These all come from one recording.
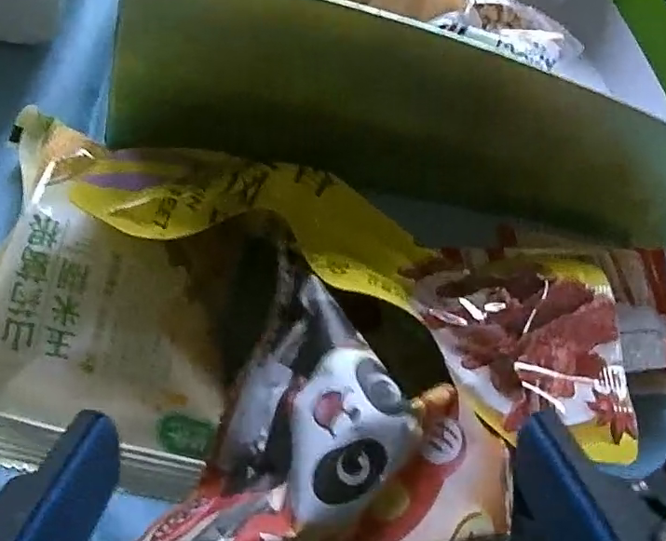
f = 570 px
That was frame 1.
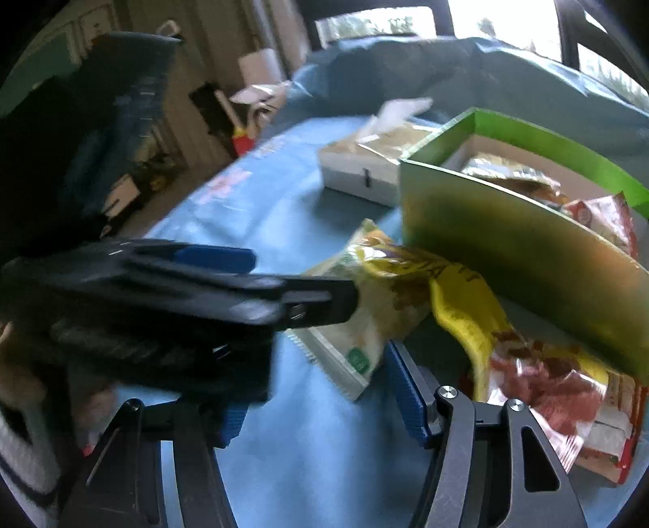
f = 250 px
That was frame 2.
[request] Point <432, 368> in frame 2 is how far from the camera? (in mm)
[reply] 118 mm.
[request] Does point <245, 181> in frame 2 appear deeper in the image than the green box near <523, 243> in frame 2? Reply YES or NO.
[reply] YES.
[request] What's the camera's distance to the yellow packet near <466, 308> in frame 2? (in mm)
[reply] 104 mm.
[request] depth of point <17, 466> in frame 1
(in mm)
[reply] 116 mm.
